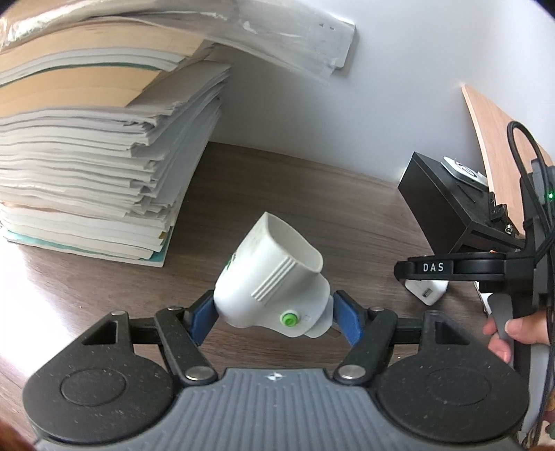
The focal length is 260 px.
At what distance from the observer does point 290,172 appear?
14.80 inches

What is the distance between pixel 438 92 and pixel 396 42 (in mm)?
114

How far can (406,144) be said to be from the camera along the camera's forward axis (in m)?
0.40

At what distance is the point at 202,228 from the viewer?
248mm

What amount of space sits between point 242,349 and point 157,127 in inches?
5.98

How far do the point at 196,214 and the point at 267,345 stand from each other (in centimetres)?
15.6

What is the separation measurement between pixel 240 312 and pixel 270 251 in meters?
0.03

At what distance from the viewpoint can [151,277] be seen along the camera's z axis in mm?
192

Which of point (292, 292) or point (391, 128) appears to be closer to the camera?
point (292, 292)

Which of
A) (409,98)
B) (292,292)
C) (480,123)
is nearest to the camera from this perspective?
(292,292)

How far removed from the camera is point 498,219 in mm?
242

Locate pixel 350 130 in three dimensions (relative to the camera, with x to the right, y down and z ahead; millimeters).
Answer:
(124, -177, 395)

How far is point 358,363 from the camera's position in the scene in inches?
2.50

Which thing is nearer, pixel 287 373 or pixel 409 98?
pixel 287 373

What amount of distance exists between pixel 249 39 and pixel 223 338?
0.18 meters

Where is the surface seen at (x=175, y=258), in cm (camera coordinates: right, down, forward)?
(-8.7, 1.9, 21.2)

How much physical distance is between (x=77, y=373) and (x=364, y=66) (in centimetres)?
45.1

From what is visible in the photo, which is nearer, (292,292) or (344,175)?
(292,292)

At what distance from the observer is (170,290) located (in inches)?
7.39

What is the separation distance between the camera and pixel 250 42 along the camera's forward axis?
97 millimetres

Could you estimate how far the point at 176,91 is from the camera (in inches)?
5.53

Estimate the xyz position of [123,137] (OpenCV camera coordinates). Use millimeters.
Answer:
(-84, -55, 117)

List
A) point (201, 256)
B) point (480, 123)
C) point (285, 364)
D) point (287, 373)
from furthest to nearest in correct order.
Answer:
point (480, 123), point (201, 256), point (285, 364), point (287, 373)
